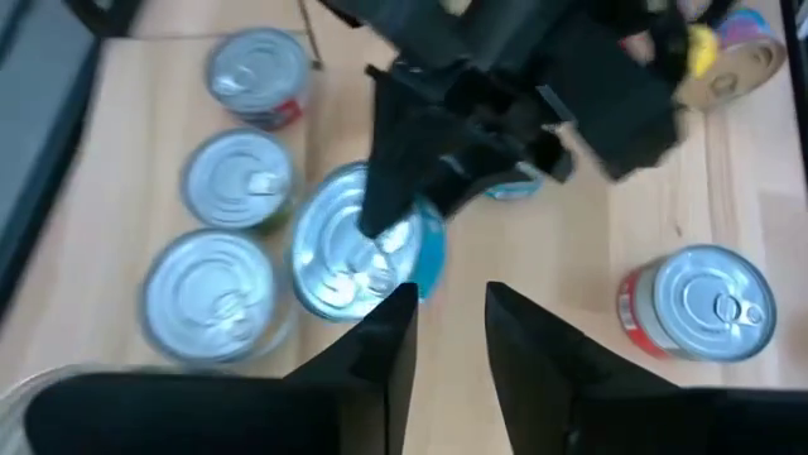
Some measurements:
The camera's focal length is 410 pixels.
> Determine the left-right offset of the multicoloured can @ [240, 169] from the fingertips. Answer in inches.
5.5 inches to the left
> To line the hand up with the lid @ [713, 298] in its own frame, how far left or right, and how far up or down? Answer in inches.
8.4 inches to the right; 3.7 inches down
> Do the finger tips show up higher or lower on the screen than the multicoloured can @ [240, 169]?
lower
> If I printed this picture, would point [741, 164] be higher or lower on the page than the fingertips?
higher
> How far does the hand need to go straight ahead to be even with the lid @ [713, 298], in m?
0.167 metres
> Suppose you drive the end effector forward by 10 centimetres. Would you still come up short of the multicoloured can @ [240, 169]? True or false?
true
